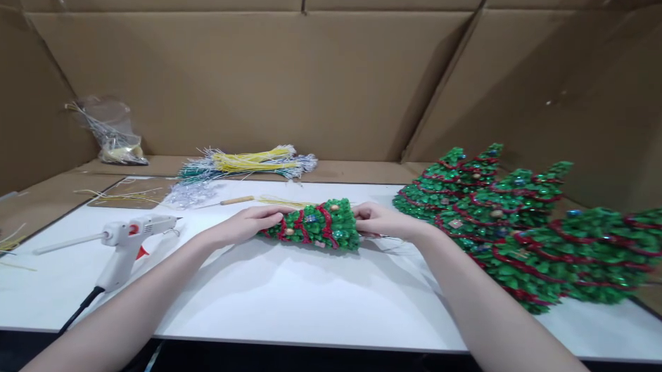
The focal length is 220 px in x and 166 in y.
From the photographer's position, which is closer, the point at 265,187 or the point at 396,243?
the point at 396,243

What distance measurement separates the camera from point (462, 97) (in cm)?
65.8

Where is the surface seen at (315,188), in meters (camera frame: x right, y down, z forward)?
(-0.041, 0.009, 0.541)

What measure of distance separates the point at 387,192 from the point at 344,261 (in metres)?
0.29

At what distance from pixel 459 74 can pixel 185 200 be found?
2.385 feet

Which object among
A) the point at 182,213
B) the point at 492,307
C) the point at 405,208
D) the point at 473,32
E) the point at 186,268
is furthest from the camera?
the point at 473,32

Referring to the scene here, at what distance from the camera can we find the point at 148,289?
18.0 cm

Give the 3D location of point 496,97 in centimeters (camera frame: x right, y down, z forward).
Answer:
(38.8, -28.6, 68.1)

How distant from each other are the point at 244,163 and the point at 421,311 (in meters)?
0.48

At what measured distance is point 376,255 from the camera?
1.204 feet

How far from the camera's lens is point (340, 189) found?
558 millimetres

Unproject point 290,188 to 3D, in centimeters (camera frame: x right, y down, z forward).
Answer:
(-9.9, 0.7, 52.4)

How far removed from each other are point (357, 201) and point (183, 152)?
537mm

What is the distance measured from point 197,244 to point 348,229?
192mm

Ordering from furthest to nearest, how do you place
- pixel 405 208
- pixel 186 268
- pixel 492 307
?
1. pixel 405 208
2. pixel 492 307
3. pixel 186 268

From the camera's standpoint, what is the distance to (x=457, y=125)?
2.337ft

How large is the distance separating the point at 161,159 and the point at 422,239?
0.69 meters

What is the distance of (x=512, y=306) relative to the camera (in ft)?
0.86

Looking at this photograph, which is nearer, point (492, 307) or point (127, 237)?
point (127, 237)

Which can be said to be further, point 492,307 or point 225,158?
point 225,158

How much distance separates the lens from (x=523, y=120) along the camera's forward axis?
29.34 inches

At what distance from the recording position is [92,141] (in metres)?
0.49

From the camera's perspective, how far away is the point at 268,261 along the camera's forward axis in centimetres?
30.7
